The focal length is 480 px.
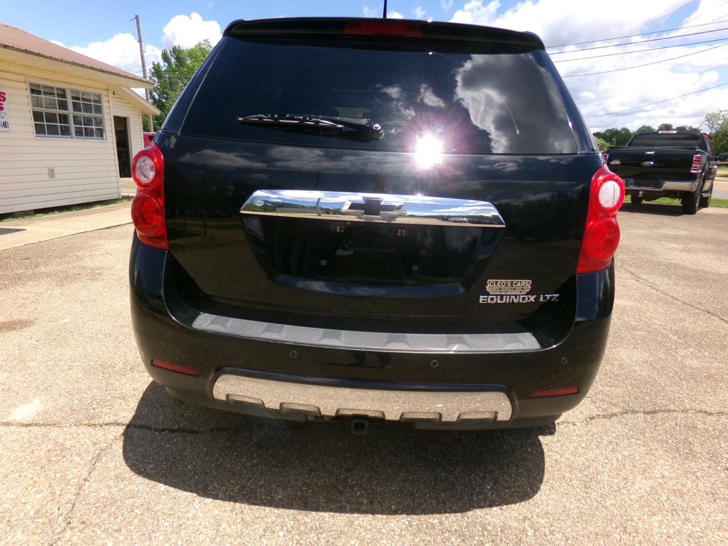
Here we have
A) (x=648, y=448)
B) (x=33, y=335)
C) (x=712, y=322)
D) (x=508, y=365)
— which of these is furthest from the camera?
(x=712, y=322)

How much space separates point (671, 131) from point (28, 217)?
16.5 metres

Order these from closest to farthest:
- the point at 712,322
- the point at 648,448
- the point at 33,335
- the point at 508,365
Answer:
1. the point at 508,365
2. the point at 648,448
3. the point at 33,335
4. the point at 712,322

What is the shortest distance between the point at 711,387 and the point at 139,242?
3503 mm

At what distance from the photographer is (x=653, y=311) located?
467 cm

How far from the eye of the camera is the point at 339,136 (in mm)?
1783

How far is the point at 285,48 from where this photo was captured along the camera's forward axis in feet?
6.58

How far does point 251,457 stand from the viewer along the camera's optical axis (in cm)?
222

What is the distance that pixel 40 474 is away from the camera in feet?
6.75

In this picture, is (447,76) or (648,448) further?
(648,448)

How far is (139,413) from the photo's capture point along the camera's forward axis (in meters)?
2.56

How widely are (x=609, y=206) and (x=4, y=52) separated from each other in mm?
10573

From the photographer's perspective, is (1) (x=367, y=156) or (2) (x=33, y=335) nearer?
(1) (x=367, y=156)

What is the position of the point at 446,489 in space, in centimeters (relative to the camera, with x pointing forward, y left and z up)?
(207, -36, -94)

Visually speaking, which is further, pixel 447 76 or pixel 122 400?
pixel 122 400

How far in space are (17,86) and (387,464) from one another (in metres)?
11.3

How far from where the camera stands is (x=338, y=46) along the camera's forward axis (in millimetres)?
1994

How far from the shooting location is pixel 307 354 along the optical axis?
66.8 inches

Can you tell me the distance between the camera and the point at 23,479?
6.65 ft

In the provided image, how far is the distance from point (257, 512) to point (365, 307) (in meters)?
0.93

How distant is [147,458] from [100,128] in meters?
12.7

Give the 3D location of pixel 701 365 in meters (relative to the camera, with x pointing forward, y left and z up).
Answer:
(3.46, -2.45, -0.67)

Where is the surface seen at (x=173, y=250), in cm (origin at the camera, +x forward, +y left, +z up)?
(181, 72, 9)
